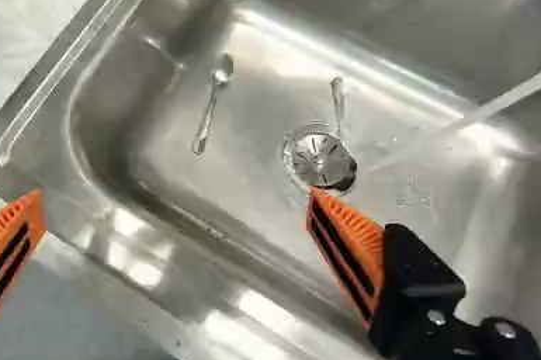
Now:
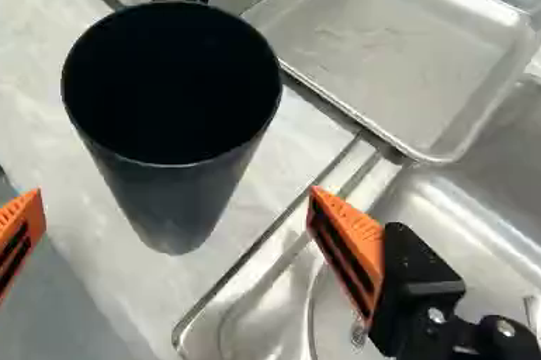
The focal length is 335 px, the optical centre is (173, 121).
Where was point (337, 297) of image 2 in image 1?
[119, 107]
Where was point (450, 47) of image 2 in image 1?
out of view
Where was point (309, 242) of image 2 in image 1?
[71, 67]
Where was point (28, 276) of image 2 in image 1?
out of view
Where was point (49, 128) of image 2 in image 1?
out of view
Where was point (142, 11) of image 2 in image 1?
out of view
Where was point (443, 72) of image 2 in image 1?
out of view
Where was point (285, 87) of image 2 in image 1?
out of view
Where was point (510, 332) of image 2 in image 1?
on the gripper
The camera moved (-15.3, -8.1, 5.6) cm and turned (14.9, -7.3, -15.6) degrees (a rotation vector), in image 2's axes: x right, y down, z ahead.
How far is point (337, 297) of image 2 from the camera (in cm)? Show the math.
In image 1: (119, 107)
Lens distortion: small
With the camera's turn undone = (119, 107) rotated by (-14.9, 7.3, 15.6) degrees = (155, 185)
Shift in x = 155 - 337 = -182 px
Pixels from centre = 155 - 173 = -18 px
Depth = (focal length × move right - pixels from centre × move ahead) / shift = (335 × (-15.3) - (-18) × 5.6) / (-182) = (-5125.5 - (-100.8)) / (-182) = -5024.7 / (-182) = 27.6 cm
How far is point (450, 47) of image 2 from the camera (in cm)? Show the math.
In image 1: out of view, so can't triangulate
Estimated depth ≈ 37.0 cm
